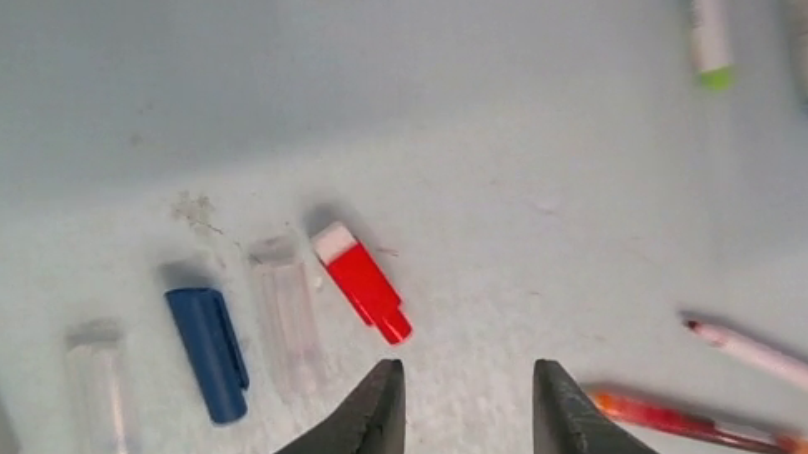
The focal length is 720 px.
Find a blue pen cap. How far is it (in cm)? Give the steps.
Pixel: (198, 305)
Edges: (191, 288), (238, 418)
Size in the image = √((238 - 191)² + (418 - 288)²) = 138 px
Actual size ≈ 4.1 cm
Depth = focal length · actual size / size in the image = 720 · 4.1 / 138 = 21.4 cm
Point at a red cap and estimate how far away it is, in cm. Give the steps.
Pixel: (349, 265)
Edges: (325, 230), (403, 340)
Size in the image = √((403 - 325)² + (340 - 230)²) = 135 px
Actual size ≈ 4.1 cm
Depth = focal length · actual size / size in the image = 720 · 4.1 / 135 = 21.9 cm
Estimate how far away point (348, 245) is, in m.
0.209
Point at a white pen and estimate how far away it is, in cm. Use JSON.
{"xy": [752, 351], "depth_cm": 27.5}
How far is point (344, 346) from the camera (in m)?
0.224
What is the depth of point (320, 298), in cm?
21.8
